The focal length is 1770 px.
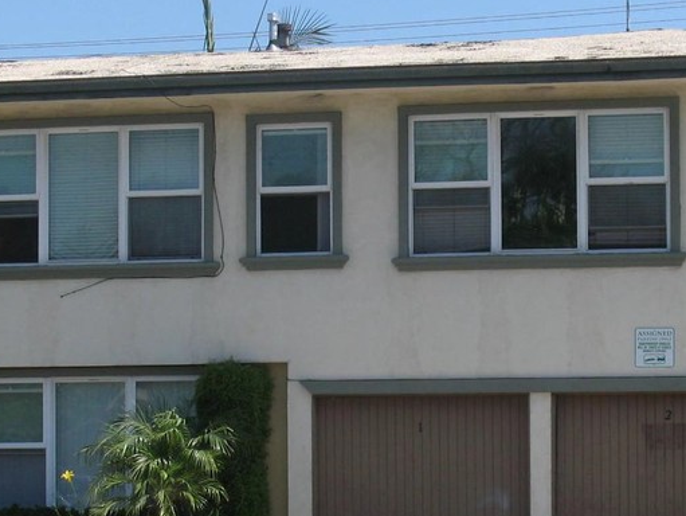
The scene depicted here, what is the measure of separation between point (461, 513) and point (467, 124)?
4.29 meters

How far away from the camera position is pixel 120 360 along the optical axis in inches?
793

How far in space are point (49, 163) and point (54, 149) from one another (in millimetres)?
170

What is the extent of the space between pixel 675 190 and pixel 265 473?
546cm

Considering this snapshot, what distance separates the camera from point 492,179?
19406 mm

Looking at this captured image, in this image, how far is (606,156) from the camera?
1922 cm

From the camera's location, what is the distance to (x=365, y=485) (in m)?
19.6

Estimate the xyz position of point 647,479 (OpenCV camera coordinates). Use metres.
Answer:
(3.29, 2.39, 18.99)

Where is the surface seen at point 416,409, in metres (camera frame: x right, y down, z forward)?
(0.82, 1.67, 19.56)

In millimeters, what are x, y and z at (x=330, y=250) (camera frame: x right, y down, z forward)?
(-134, -82, 19769)

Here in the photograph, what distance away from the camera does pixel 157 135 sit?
20.3 meters

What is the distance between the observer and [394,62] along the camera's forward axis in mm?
19622

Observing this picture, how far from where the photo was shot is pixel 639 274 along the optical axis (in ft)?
62.2

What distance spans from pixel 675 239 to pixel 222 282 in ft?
16.6

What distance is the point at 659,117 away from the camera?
19.1 metres

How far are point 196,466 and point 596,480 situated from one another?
4323mm

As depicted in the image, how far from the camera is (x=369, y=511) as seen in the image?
770 inches

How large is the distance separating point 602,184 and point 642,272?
3.46 ft
